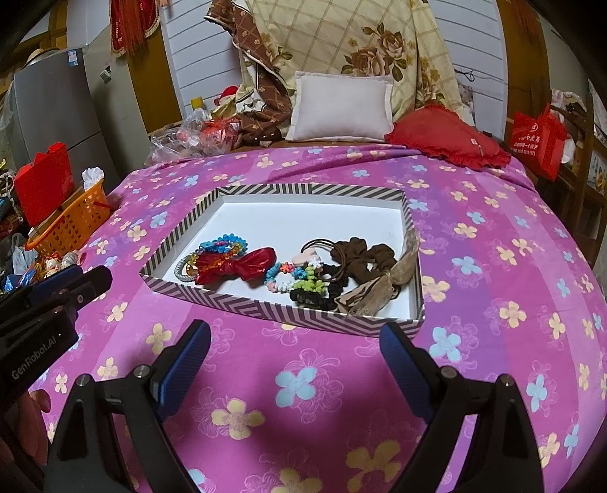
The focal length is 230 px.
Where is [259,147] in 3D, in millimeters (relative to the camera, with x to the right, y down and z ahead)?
(-134, -444, 840)

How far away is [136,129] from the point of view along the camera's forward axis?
1.147 metres

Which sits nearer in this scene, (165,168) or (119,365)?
(119,365)

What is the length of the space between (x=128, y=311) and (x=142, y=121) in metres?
1.504

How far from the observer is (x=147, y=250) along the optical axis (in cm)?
36.3

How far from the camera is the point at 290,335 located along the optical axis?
0.709 feet

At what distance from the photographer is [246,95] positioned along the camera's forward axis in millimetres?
827

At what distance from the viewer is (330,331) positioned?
8.25 inches

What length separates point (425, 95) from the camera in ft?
2.102

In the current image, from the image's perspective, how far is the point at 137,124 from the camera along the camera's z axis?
112.2cm

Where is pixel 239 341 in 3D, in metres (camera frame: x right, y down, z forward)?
(-0.053, 0.082, 0.217)

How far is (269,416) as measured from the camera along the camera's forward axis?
0.159m

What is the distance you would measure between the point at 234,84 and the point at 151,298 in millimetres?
1125

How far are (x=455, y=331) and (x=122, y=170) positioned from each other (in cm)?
212.1

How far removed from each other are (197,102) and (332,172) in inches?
39.56

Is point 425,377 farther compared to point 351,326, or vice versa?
point 351,326

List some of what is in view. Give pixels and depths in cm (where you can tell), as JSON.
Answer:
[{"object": "striped box lid", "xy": [281, 303]}, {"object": "tan ribbon bow", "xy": [379, 292], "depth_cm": 19.5}, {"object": "grey elastic ring", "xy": [180, 270]}, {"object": "flower-bead bracelet", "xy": [292, 276]}, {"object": "shiny red bow", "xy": [242, 267], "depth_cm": 26.3}]

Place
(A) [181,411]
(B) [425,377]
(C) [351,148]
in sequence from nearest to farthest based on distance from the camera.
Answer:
1. (B) [425,377]
2. (A) [181,411]
3. (C) [351,148]
